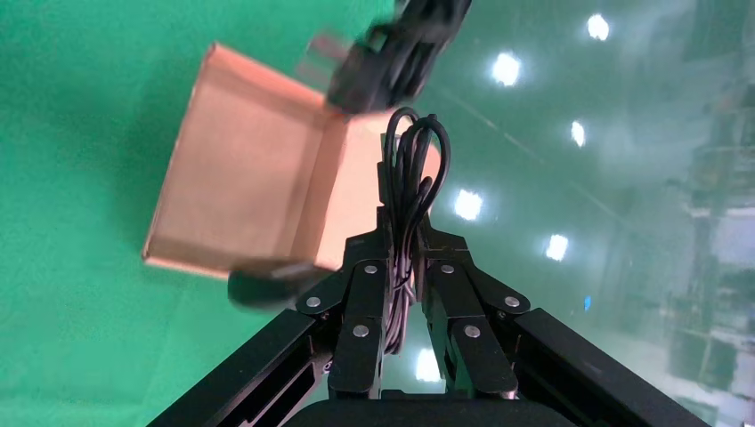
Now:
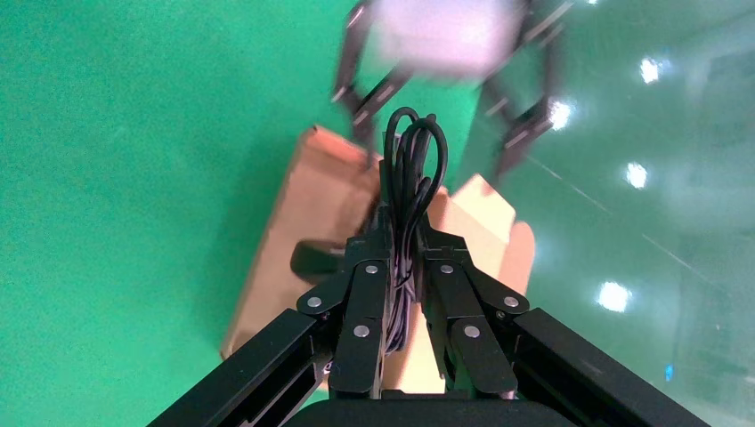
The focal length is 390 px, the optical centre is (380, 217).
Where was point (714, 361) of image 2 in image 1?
[630, 297]
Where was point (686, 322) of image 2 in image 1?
[608, 263]
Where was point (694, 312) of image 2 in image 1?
[616, 254]
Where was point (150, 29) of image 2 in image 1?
out of view
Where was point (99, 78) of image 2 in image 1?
out of view
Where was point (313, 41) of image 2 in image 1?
out of view
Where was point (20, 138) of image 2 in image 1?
out of view
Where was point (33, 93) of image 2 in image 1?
out of view
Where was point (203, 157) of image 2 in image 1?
[102, 68]
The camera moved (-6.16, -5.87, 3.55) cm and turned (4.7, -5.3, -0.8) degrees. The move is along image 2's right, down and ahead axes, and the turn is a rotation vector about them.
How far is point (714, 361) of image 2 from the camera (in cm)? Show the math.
Match in image 1: (630, 297)
Lens distortion: small
With the camera's turn undone = (630, 297) rotated by (-4.7, 5.3, 0.8) degrees = (689, 342)
Parallax in x = 689 - 714 = -25 px
Pixels from centre = 689 - 380 = 309 px
Depth = (focal length * move right - pixels from centre * move ahead) / parallax = (390 * (-6.16) - 309 * 3.55) / (-25) = (-2402.4 - 1096.95) / (-25) = -3499.35 / (-25) = 140.0 cm
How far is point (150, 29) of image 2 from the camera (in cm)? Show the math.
Match in image 1: out of view, so can't triangulate
Depth by eye: about 34.9 cm
